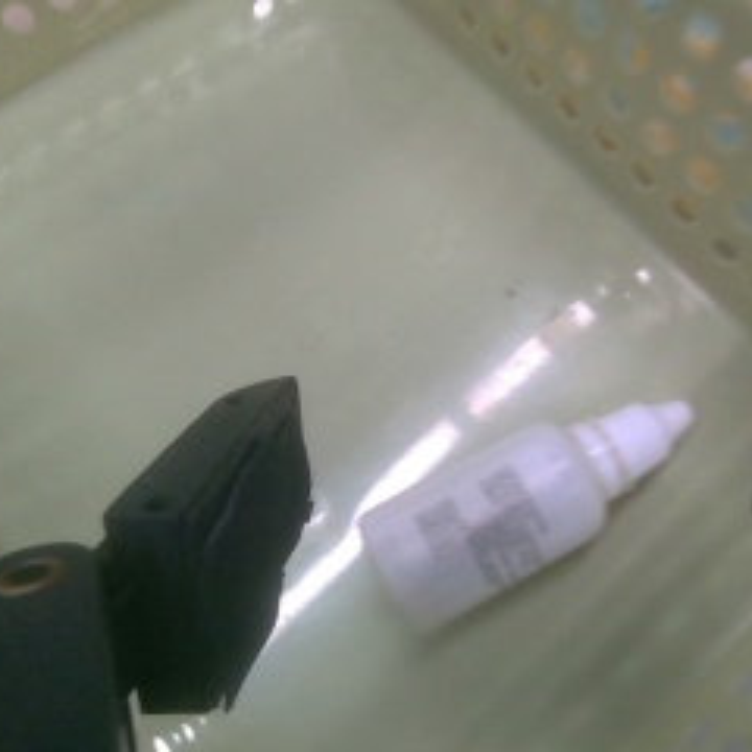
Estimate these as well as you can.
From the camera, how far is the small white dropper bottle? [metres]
approx. 0.149 m
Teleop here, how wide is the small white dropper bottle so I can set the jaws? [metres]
approx. 0.028 m
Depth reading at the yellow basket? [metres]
approx. 0.204 m
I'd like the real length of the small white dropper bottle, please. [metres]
approx. 0.084 m
